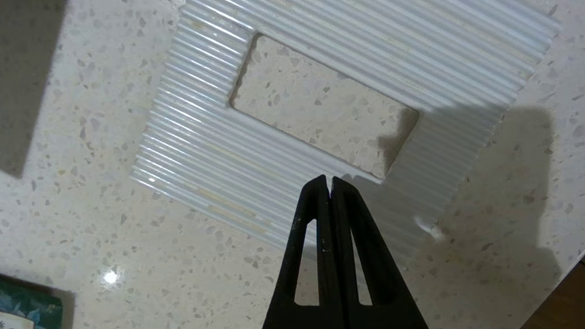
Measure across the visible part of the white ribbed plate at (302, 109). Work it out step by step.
True span ≈ 13.3 cm
Edges: (158, 90), (489, 135)
Span in the image = √((489 − 158)² + (135 − 90)²) = 334 px
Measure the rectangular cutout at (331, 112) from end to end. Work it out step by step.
True span ≈ 6.9 cm
Edges: (243, 68), (400, 146)
Span in the image = √((400 − 243)² + (146 − 68)²) = 175 px
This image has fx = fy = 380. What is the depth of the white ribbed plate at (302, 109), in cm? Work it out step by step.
Depth = focal length × true span ÷ span in the image = 380 × 13.3 ÷ 334 = 15.1 cm
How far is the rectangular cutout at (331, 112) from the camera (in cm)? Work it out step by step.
Depth = focal length × true span ÷ span in the image = 380 × 6.9 ÷ 175 = 15.0 cm
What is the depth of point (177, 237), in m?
0.172
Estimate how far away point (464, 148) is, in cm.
15.0
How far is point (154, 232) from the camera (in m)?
0.173
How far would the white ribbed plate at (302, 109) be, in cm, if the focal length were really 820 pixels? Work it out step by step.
Depth = focal length × true span ÷ span in the image = 820 × 13.3 ÷ 334 = 32.7 cm
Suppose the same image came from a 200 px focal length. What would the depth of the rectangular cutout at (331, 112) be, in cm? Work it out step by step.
Depth = focal length × true span ÷ span in the image = 200 × 6.9 ÷ 175 = 7.9 cm
